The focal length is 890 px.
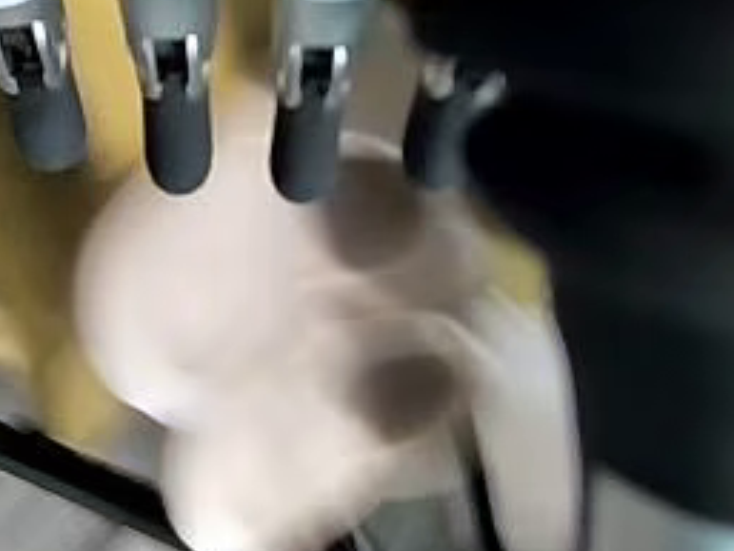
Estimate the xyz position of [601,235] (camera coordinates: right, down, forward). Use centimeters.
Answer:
(2.5, -0.4, 9.7)

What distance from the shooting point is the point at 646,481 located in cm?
12.7

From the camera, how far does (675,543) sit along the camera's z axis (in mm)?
131

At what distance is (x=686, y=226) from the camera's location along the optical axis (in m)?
0.092

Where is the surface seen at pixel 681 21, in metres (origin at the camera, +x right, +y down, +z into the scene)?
(0.026, -0.021, 0.077)

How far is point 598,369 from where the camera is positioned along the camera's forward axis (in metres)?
0.118

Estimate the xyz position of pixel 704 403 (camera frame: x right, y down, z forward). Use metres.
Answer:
(0.040, 0.016, 0.110)

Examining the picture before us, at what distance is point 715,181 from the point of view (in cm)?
8.8

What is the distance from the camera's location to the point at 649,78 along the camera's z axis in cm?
8.2

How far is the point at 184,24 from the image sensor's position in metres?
0.159

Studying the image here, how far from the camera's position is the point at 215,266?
36.4 cm

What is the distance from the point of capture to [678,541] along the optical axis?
0.130 meters
